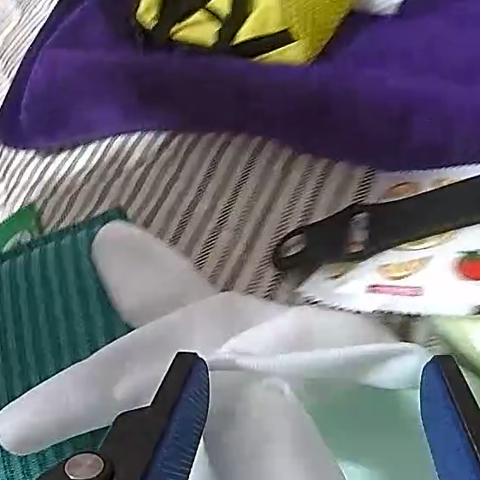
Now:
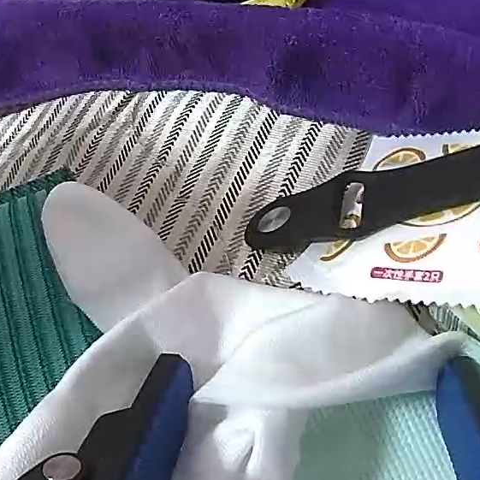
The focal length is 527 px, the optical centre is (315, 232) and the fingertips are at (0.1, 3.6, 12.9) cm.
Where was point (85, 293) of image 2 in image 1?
[134, 314]
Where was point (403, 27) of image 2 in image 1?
[403, 82]
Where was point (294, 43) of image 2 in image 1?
[310, 93]
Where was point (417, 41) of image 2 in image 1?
[416, 92]
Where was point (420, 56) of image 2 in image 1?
[418, 104]
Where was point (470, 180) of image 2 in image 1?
[452, 210]
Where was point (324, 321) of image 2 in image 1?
[331, 331]
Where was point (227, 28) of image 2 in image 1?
[251, 79]
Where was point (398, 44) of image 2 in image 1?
[399, 94]
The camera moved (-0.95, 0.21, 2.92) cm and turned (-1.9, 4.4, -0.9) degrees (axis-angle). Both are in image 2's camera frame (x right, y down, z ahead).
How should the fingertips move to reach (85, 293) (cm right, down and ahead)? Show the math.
Same point in image 1: (134, 314)
Lens distortion: too large to triangulate
Depth ≈ 12.4 cm
Right of the camera ≈ -5.8 cm
Down from the camera ≈ 1.6 cm
From the fingertips = (right, down, depth) - fingertips = (-5.8, 1.6, 12.4) - (0.1, 3.6, 12.9) = (-5.9, -2.0, -0.5) cm
Between the fingers? no
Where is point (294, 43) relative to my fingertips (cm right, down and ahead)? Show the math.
Same point in image 1: (310, 93)
Lens distortion: too large to triangulate
Depth ≈ 14.8 cm
Right of the camera ≈ -0.6 cm
Down from the camera ≈ -5.6 cm
From the fingertips = (right, down, depth) - fingertips = (-0.6, -5.6, 14.8) - (0.1, 3.6, 12.9) = (-0.7, -9.2, 1.9) cm
Between the fingers? no
